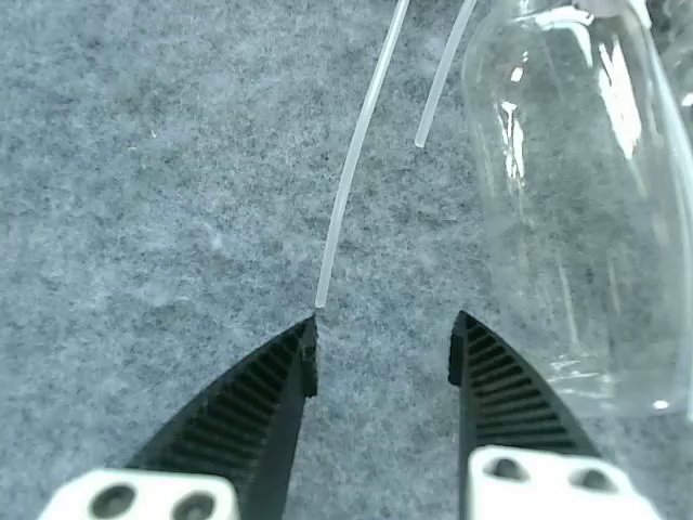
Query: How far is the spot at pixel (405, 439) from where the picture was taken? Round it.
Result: around 5 inches
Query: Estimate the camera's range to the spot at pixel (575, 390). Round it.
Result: around 5 inches
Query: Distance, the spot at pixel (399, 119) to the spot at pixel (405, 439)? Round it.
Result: around 3 inches
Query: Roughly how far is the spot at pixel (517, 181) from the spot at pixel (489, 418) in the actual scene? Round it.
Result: around 3 inches
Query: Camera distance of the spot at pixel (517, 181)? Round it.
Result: around 5 inches
